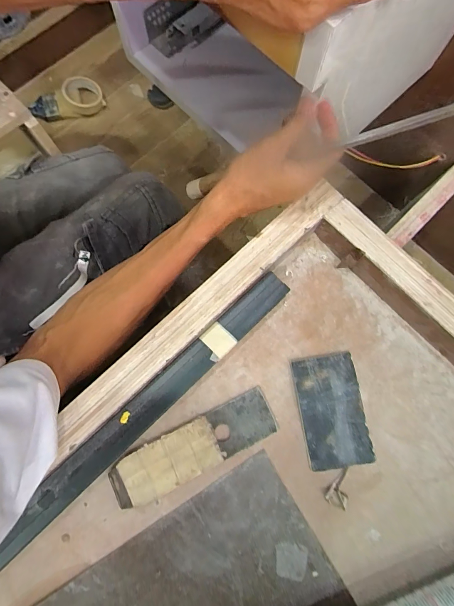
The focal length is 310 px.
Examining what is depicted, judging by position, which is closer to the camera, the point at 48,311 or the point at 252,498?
the point at 252,498

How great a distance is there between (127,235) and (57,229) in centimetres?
8.6

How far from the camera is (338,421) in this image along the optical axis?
33.4 cm

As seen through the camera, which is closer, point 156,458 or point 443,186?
point 156,458

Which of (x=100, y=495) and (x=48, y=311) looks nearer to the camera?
(x=100, y=495)

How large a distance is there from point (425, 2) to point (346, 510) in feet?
1.682

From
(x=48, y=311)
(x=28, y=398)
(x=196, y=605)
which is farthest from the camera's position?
(x=48, y=311)

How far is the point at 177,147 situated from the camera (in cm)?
80.7

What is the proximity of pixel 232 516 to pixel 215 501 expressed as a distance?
0.021m

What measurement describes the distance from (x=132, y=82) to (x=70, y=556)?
1014 millimetres

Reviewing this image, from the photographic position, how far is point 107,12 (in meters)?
0.855

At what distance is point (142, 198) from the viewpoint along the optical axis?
41.4 cm

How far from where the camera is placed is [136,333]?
1.123 ft

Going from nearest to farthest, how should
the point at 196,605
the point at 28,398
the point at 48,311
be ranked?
the point at 28,398
the point at 196,605
the point at 48,311

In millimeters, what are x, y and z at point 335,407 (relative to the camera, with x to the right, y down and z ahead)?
(117, 113, 336)

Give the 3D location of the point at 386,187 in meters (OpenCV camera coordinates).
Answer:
(0.374, -0.270, 0.731)

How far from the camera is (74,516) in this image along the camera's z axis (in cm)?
31.5

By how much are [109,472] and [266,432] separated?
0.166 meters

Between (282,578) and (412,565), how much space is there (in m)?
0.134

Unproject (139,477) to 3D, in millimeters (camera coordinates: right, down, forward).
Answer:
(-88, 175, 314)

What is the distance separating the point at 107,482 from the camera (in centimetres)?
31.8

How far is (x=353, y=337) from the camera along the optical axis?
35.8 cm

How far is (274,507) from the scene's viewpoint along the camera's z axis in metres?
0.319
